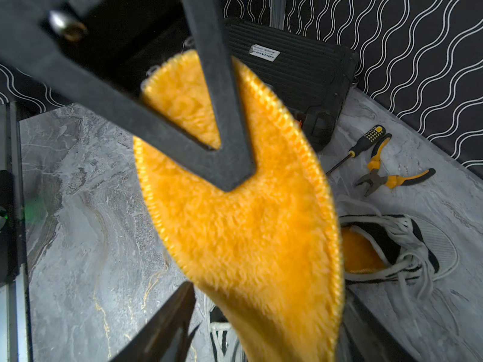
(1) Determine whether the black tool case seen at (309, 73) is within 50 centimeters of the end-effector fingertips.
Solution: yep
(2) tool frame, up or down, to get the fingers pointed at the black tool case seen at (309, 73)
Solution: Move the gripper up.
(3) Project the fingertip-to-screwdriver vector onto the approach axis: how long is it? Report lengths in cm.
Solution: Approx. 33.2 centimeters.
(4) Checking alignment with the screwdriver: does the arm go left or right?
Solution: Right.
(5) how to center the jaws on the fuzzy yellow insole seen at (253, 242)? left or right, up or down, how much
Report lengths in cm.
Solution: Approximately 0.5 centimeters left and 3.0 centimeters up.
